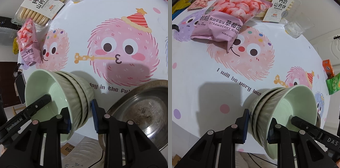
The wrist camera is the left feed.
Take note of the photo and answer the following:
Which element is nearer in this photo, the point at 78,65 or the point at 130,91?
the point at 130,91

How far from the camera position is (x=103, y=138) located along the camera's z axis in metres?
0.116

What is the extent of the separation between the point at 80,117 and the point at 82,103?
0.021 m

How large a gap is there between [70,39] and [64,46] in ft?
0.085

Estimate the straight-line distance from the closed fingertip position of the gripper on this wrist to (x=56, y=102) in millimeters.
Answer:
57

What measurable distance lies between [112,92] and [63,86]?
0.108 m

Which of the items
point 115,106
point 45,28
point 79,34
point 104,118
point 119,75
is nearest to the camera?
point 104,118

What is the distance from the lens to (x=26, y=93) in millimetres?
121

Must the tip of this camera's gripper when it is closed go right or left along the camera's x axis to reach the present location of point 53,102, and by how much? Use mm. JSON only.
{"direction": "left", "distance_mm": 61}

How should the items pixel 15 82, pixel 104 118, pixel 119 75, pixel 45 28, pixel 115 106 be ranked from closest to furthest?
1. pixel 104 118
2. pixel 115 106
3. pixel 119 75
4. pixel 45 28
5. pixel 15 82

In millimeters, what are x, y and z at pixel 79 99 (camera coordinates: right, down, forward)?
(-6, 20, 103)

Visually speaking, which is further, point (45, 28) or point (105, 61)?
point (45, 28)

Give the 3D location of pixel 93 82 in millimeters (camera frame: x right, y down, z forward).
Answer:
(19, -3, 172)

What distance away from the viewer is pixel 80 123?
105 millimetres

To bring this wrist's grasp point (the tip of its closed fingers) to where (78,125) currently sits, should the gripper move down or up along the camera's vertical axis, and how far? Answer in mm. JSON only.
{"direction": "down", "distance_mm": 27}

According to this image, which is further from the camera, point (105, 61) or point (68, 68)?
point (68, 68)

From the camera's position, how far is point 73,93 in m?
0.097

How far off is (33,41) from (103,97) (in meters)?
0.264

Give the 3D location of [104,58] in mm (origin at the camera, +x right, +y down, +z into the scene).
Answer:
(43, -53, 154)

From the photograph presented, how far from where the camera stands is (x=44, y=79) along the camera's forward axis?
133mm

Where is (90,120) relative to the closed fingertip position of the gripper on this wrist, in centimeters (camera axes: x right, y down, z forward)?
(1.9, 6.0, 5.4)

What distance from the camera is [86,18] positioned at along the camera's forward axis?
157 millimetres

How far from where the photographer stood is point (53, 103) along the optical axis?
0.508ft

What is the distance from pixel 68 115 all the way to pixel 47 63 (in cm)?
20.5

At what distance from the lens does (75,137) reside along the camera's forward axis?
42.94 inches

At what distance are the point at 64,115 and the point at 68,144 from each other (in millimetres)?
1586

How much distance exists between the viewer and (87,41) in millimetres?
166
